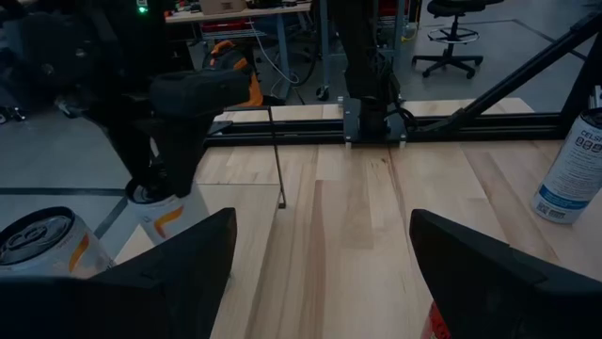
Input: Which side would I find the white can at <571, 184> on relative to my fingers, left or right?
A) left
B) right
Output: B
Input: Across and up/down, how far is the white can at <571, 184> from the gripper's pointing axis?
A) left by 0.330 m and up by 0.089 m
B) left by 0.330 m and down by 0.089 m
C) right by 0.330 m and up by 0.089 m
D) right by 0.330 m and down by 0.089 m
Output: D
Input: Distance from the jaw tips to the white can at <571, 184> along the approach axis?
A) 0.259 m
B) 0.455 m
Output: A
